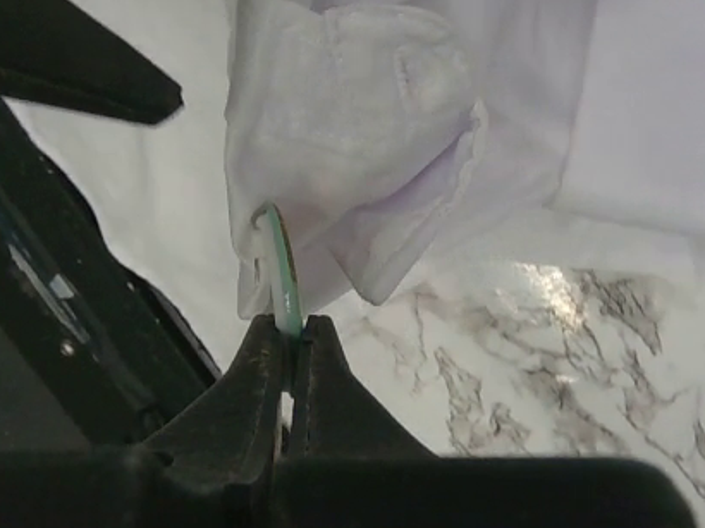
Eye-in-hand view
Which is at less depth: point (203,387) or point (245,231)?
[A] point (203,387)
[B] point (245,231)
-> B
Give me the range from the camera to point (23,279).
[A] 68.7 cm
[B] 25.9 cm
[C] 42.2 cm
[D] 15.9 cm
-> C
is point (76,312) closer than 100 cm to the camera
[A] No
[B] Yes
-> B
Compute the depth of point (355,19) in camera coordinates.
[A] 13.2 cm
[B] 8.5 cm
-> A
What's the depth to point (134,145)?
[A] 21.8 cm
[B] 56.6 cm
[C] 35.1 cm
[D] 91.2 cm
-> C
